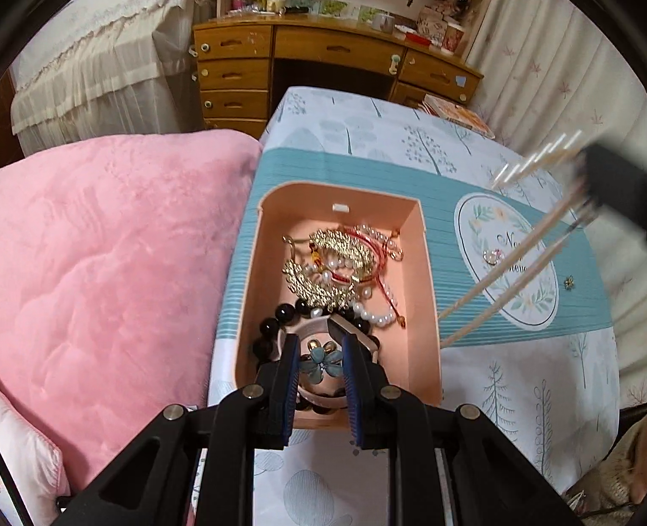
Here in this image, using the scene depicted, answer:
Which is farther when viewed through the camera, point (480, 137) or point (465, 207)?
point (480, 137)

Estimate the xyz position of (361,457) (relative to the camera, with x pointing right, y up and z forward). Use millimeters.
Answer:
(29, -142, 151)

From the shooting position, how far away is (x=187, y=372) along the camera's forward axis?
29.3 cm

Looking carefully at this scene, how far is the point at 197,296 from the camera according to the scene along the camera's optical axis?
1.137 ft

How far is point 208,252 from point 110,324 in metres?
0.197

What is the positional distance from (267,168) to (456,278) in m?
0.237

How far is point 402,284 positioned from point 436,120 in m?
0.393

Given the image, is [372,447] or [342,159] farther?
[342,159]

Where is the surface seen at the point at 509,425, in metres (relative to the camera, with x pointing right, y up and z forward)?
(0.185, -0.155, 0.169)

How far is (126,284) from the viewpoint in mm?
313

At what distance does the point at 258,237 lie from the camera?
17.9cm

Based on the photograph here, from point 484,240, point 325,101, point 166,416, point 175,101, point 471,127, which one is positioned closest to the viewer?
point 166,416

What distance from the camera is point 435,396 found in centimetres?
14.2

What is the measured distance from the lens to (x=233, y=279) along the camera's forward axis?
0.692 feet

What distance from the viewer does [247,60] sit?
0.789 m

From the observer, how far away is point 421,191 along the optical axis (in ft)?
0.978

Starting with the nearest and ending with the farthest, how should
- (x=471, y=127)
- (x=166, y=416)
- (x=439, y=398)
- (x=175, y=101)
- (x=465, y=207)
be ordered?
(x=166, y=416), (x=439, y=398), (x=465, y=207), (x=471, y=127), (x=175, y=101)

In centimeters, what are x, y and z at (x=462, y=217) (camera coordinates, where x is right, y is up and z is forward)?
(17.4, 5.8, 29.0)

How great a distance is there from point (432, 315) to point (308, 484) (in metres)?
0.152

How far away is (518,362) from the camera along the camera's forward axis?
0.668 feet

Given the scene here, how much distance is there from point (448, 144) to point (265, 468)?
496mm

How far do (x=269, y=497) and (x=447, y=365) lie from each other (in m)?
0.179

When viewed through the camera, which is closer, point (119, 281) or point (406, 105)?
point (119, 281)
